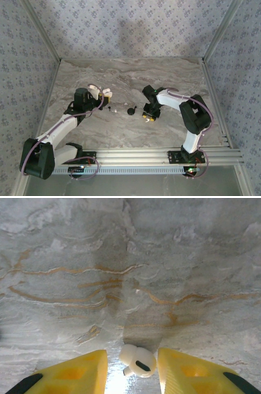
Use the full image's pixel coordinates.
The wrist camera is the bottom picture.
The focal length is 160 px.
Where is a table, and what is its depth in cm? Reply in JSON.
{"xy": [130, 259], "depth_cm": 6.6}
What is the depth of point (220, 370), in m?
0.07
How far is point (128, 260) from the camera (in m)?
0.07
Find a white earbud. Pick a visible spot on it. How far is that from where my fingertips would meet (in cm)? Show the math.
Where the fingertips would meet: pixel (132, 356), depth: about 9.4 cm
White earbud: pixel (138, 362), depth: about 9.1 cm
Ahead = object depth - fingertip depth = 9.1 - 9.4 = -0.3 cm
Right of the fingertips: about 0.3 cm
Down from the fingertips: about 0.3 cm
Distance = sqrt(ahead^2 + right^2 + down^2) = sqrt((-0.3)^2 + 0.3^2 + 0.3^2) = 0.5 cm
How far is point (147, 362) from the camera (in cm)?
9.1
